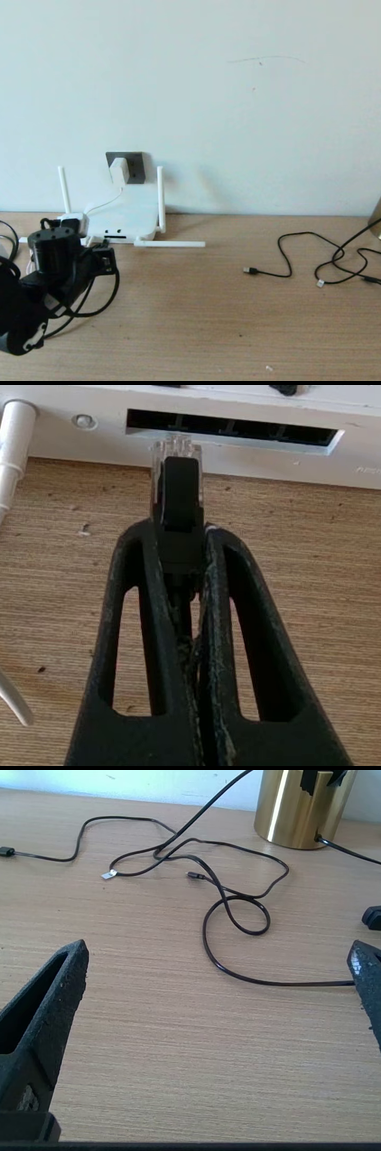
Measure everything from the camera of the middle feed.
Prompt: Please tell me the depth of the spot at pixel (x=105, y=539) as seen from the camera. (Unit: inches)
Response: The depth is 6.2in.

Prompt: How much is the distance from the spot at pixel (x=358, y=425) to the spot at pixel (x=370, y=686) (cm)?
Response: It's about 6.6cm.

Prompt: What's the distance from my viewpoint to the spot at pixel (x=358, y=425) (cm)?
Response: Roughly 14.5cm.

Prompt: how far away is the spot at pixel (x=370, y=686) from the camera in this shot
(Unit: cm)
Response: The spot at pixel (x=370, y=686) sits about 15.8cm away.

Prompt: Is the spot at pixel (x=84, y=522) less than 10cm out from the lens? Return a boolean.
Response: False

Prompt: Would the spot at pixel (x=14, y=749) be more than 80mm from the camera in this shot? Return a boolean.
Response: True

